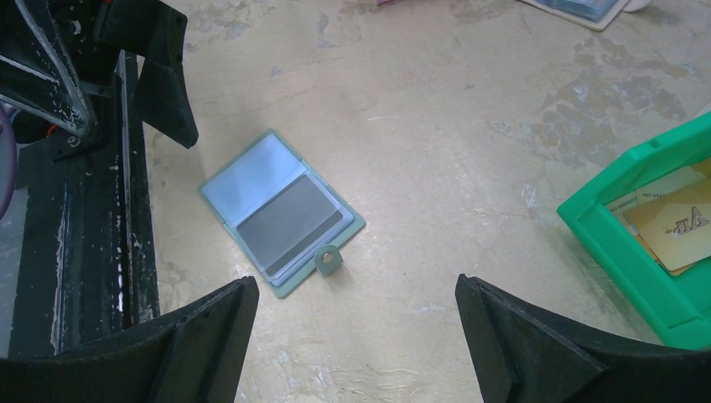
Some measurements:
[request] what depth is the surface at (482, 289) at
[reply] about 12.0 cm
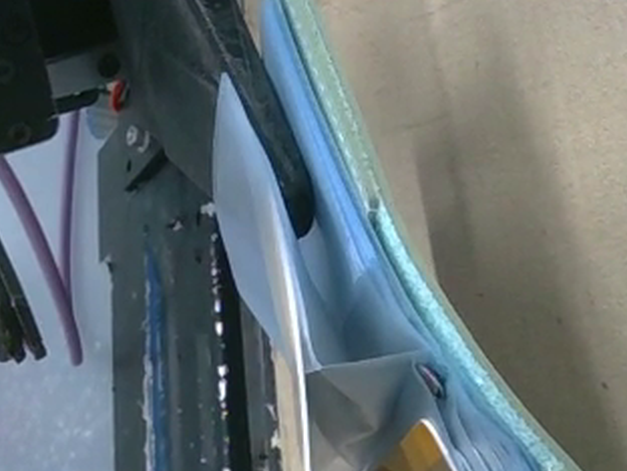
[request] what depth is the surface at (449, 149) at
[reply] about 24.3 cm
